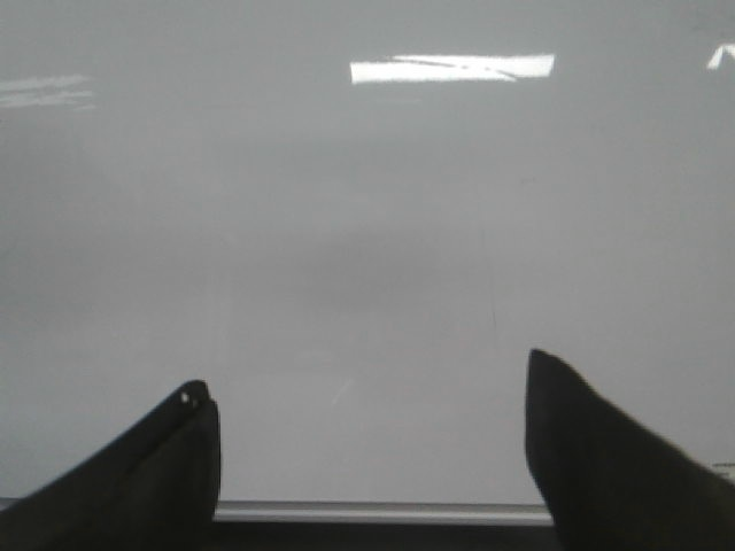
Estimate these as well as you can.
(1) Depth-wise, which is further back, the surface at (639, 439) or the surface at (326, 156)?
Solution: surface at (326, 156)
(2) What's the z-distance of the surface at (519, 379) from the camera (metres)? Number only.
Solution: 0.40
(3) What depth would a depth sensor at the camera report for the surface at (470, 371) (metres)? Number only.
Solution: 0.40
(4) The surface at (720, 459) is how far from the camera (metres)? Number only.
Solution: 0.41
